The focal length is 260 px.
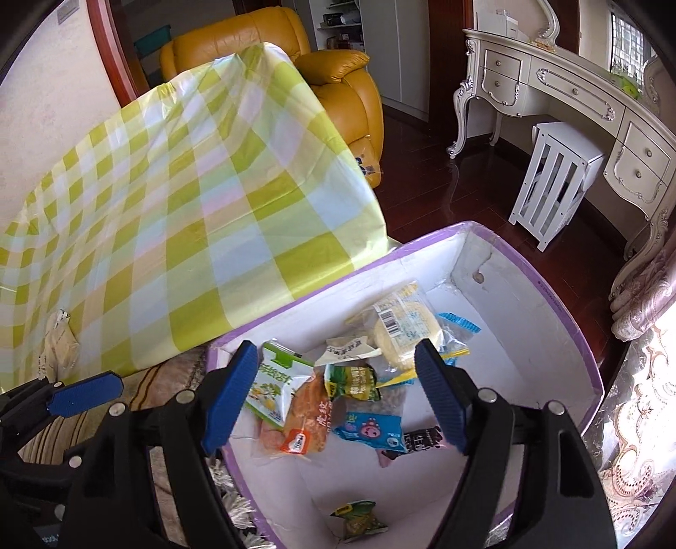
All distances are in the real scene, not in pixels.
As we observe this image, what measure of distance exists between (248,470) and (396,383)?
0.17 m

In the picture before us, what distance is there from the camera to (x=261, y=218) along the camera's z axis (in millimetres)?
254

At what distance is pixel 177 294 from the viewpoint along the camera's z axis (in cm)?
21.5

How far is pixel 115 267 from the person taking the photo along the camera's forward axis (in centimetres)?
25.6

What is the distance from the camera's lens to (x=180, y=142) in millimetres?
393

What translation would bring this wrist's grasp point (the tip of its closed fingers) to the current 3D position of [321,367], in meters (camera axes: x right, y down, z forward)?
(-0.017, 0.057, 0.132)

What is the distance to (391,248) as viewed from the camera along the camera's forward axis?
0.24 m

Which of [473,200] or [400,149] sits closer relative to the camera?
[473,200]

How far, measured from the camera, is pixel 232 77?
0.38 meters

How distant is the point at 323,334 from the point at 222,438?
0.23 meters

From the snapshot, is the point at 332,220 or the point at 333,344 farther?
the point at 333,344

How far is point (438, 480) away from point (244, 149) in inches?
19.05

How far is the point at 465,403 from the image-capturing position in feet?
0.22

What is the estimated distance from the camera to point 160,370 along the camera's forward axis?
0.608 feet

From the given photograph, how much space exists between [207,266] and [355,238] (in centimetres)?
14.3

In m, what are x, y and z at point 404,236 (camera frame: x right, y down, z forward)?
(0.275, -0.170, 1.018)

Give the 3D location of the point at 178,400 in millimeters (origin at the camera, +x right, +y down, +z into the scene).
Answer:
(-52, 40, 67)

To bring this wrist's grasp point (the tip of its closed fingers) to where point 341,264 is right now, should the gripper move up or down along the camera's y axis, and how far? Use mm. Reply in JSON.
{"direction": "up", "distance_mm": 48}

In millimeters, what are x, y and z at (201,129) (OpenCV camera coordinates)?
(-258, -284, 386)

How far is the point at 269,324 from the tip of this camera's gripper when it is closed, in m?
0.12

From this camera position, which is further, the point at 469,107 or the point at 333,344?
the point at 469,107

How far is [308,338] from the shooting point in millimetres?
287

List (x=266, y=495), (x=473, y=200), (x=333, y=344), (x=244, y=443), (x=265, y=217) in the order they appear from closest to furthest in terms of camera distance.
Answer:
(x=266, y=495)
(x=244, y=443)
(x=265, y=217)
(x=333, y=344)
(x=473, y=200)

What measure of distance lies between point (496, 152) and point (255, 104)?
1.70 m

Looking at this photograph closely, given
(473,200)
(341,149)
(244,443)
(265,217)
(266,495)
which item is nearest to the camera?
(266,495)

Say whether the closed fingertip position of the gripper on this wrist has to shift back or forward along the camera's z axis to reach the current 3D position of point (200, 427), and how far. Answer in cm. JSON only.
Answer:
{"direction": "back", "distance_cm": 6.8}

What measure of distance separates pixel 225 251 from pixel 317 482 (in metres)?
0.27
